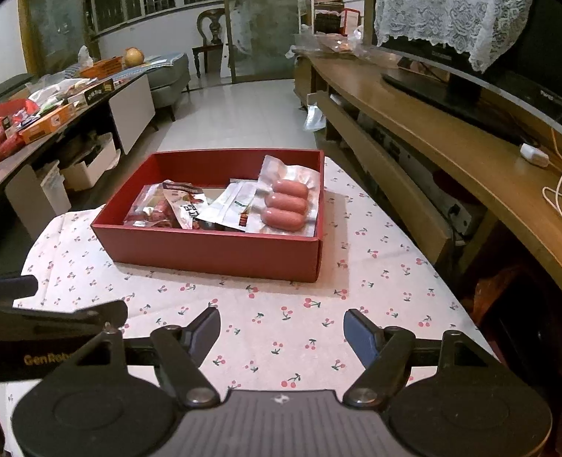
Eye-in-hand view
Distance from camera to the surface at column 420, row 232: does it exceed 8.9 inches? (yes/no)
Yes

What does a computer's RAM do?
Temporarily stores data in use

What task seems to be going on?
The gripper seems to be packing items into a red box or taking them out.

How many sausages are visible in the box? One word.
Three

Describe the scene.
A dark red box holding several packages sits on a table with a white, red-patterned cloth, with black gripper parts in the foreground. A long wooden bench with a TV runs along the right, and a cluttered table stands on the left. A light floor stretches to the back of the room, where a wooden chair can be seen.

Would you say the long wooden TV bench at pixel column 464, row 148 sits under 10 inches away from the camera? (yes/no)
No

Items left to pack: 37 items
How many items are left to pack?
37 items

